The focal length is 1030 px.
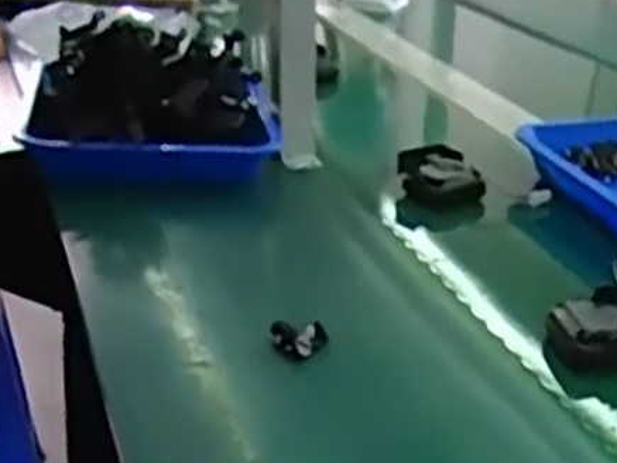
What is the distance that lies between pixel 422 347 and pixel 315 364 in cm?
8.6

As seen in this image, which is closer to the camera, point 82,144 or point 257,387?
point 257,387

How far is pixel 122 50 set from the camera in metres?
1.136

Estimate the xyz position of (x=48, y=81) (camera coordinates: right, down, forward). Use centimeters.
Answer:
(-29.4, -16.8, 122.4)

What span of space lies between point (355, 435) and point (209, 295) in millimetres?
210

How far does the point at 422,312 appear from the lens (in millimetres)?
834

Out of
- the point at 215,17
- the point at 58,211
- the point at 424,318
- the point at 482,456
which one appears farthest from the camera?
the point at 215,17

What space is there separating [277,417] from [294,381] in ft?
0.150

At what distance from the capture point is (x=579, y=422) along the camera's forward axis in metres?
0.693

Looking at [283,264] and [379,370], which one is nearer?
[379,370]

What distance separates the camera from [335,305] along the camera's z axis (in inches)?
33.04

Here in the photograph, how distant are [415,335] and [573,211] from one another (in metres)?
0.332

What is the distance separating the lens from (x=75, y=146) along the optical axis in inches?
41.29

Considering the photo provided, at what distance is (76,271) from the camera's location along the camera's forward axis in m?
0.941

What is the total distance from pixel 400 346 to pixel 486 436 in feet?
0.427

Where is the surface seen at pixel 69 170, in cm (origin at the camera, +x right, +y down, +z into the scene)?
(-23.2, -5.8, 104.0)

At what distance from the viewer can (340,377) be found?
0.751 m

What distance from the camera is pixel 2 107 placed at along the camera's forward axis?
1957 millimetres

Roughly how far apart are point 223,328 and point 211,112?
0.398 m

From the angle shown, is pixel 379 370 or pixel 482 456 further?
pixel 379 370

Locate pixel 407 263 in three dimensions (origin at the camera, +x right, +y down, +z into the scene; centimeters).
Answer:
(9.0, 3.0, 93.2)

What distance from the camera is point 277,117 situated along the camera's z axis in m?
1.178

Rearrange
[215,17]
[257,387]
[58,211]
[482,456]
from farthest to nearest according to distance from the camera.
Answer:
[215,17] > [58,211] > [257,387] > [482,456]
